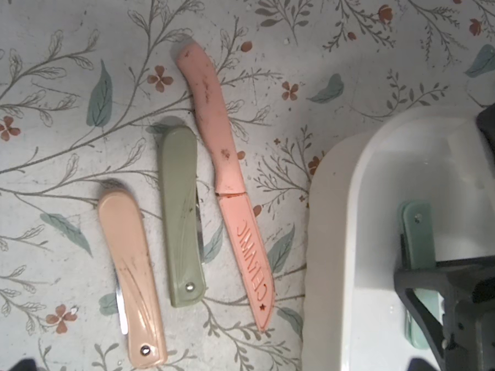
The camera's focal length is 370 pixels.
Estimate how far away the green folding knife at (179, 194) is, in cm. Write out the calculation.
Real size ~ 10.0 cm
Opposite edges: (175, 126), (187, 306)
Apparent size = sqrt((187 - 175)**2 + (306 - 126)**2) = 180 px
Distance from the camera = focal length * real size / apparent size = 370 * 10.0 / 180 = 20.6 cm
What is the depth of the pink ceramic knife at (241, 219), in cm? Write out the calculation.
Real size ~ 16.6 cm
Opposite edges: (189, 44), (271, 316)
Apparent size = sqrt((271 - 189)**2 + (316 - 44)**2) = 284 px
Distance from the camera = focal length * real size / apparent size = 370 * 16.6 / 284 = 21.6 cm
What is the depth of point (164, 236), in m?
0.220
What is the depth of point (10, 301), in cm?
20.4
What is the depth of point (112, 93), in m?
0.216
